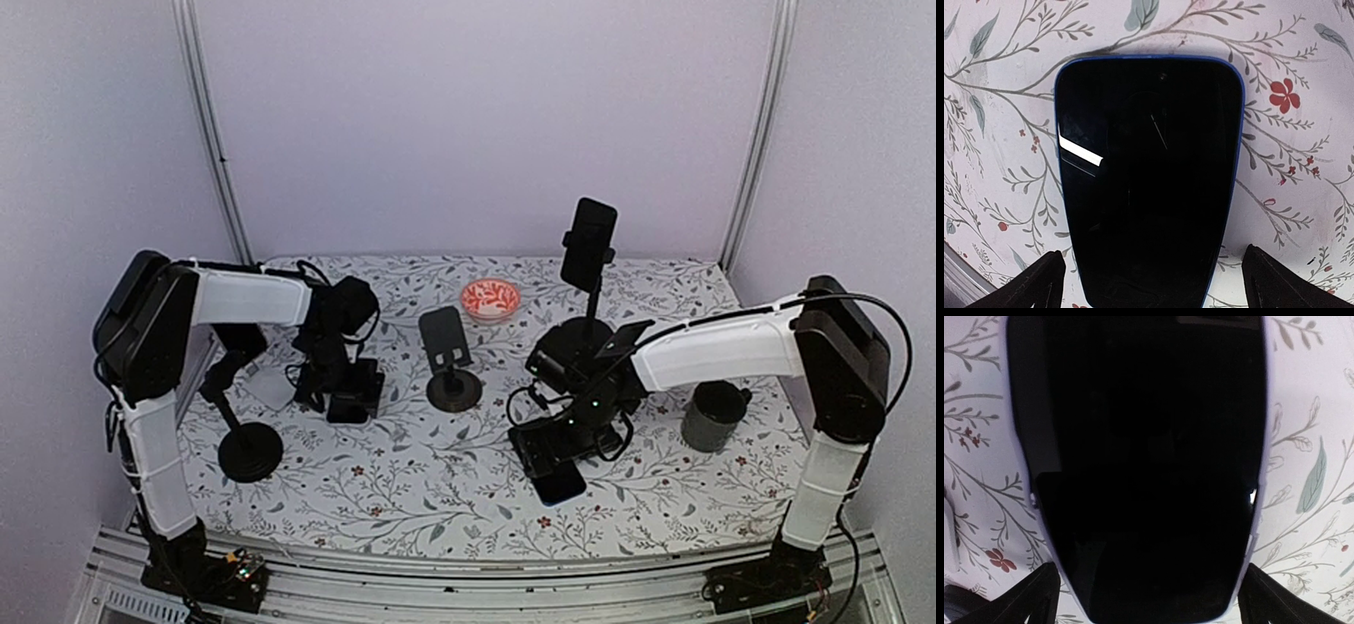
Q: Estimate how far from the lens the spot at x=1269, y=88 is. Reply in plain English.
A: About 74 millimeters from the camera.
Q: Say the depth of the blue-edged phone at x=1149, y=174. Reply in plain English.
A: I'd estimate 82 millimeters.
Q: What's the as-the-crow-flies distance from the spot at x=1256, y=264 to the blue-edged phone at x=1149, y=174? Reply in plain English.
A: About 62 millimeters.
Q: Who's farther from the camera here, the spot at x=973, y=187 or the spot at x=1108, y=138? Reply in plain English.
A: The more distant is the spot at x=973, y=187.
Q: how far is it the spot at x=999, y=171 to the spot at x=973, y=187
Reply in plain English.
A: About 38 millimeters, straight-line.
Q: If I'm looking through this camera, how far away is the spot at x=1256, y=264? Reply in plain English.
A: 79 millimeters, roughly.
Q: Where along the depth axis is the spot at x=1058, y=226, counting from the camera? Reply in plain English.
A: 108 millimeters from the camera.
